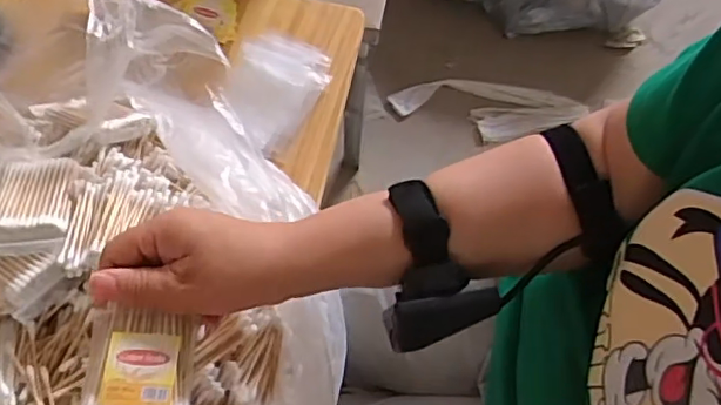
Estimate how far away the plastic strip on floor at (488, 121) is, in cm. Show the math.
Endpoints: (388, 95), (574, 120)
True size ≈ 36.1 cm
Apparent size = √((574 - 388)² + (120 - 95)²) = 188 px
Focal length ≈ 660 px
Depth = focal length × true size / apparent size = 660 × 36.1 / 188 = 126.7 cm
